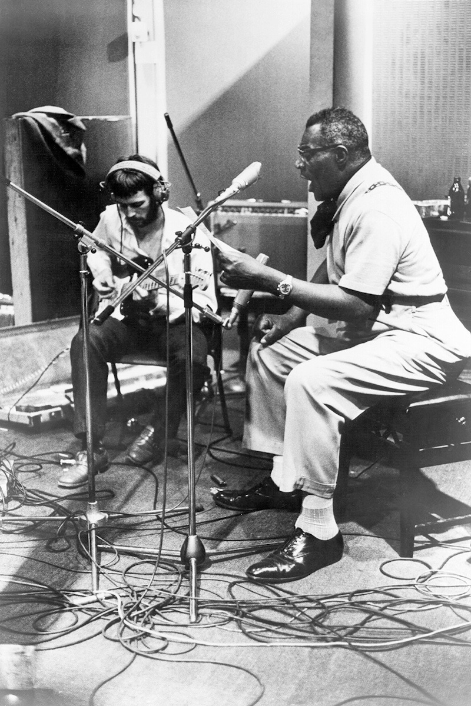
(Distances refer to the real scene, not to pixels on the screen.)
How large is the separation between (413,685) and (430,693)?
5 cm

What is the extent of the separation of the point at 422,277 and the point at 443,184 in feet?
5.72

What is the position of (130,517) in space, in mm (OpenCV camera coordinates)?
(-421, 663, 3270)

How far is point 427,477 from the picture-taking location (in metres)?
3.65

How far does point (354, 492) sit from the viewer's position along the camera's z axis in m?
3.52

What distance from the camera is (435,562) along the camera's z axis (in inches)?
112

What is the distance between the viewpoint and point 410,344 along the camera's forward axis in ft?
9.59

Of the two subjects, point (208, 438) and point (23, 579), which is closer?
point (23, 579)

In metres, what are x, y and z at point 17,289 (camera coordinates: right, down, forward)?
(-1.26, -0.37, 4.70)

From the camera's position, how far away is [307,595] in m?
2.62

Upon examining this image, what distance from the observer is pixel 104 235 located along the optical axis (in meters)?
4.05

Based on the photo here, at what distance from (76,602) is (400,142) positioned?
10.2 ft

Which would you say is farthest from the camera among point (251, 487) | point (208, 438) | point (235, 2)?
point (235, 2)

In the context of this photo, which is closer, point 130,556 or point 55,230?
point 130,556

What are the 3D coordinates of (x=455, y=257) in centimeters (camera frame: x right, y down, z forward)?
(117, -51, 432)

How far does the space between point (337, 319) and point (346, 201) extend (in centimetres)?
46

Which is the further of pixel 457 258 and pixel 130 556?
pixel 457 258

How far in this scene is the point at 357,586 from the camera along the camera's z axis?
8.82ft

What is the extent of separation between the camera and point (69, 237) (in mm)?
4816

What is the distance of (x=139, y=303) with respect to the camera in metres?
3.91

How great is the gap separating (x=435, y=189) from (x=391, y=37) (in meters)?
0.85

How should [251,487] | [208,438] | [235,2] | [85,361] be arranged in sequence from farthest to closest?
1. [235,2]
2. [208,438]
3. [251,487]
4. [85,361]

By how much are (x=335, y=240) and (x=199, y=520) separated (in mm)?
1234
